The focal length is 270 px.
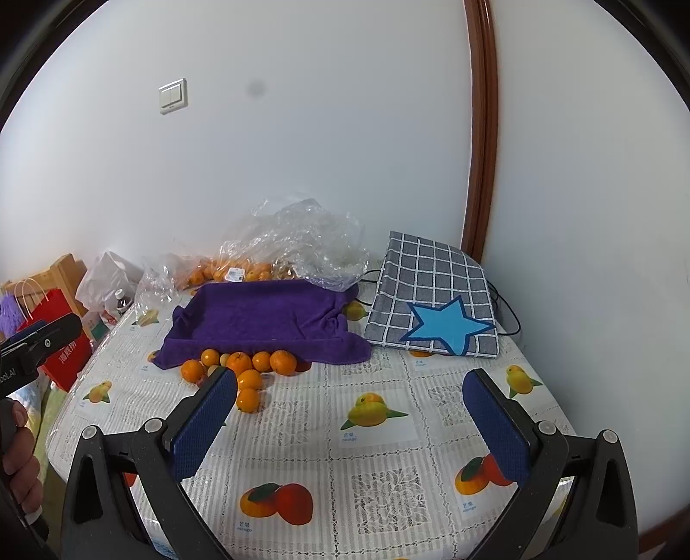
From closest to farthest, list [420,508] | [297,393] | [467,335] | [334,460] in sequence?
[420,508], [334,460], [297,393], [467,335]

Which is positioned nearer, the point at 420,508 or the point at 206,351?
the point at 420,508

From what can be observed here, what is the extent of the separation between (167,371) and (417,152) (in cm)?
76.3

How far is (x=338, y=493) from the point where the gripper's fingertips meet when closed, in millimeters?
224

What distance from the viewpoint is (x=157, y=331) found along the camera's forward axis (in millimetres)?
479

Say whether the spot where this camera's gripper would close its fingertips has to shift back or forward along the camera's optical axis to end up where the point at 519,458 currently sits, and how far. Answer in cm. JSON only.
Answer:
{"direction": "back", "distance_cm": 7.1}

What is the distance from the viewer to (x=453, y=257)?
57.8 cm

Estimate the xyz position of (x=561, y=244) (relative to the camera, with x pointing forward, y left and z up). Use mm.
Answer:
(384, -406, 95)

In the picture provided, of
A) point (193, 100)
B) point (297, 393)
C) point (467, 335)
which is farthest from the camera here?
point (193, 100)

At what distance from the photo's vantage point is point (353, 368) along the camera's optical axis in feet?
1.344

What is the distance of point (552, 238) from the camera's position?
0.410m

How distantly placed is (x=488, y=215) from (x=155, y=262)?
3.028ft

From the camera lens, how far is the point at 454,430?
30.5 centimetres

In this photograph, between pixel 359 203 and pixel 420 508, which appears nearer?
pixel 420 508

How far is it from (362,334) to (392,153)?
46.6 cm

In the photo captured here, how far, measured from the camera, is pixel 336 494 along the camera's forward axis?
241 mm

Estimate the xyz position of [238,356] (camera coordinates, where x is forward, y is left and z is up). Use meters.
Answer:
(0.386, 0.177, -0.100)

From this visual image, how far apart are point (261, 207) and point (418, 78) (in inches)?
21.61

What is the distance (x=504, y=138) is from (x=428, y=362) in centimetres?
56.1

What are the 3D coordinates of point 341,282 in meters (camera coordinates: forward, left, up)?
(0.541, 0.017, 0.023)

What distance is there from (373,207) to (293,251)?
248mm

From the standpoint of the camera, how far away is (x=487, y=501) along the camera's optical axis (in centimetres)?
21.0

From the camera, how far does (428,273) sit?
553 mm

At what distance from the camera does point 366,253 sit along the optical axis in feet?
1.823

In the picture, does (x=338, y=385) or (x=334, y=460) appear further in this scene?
(x=338, y=385)

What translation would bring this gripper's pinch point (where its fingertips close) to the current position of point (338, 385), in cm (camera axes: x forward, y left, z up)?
(25.5, 1.9, -10.2)

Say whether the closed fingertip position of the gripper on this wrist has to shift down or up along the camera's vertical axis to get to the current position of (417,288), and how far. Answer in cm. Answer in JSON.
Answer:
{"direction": "up", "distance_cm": 4.7}
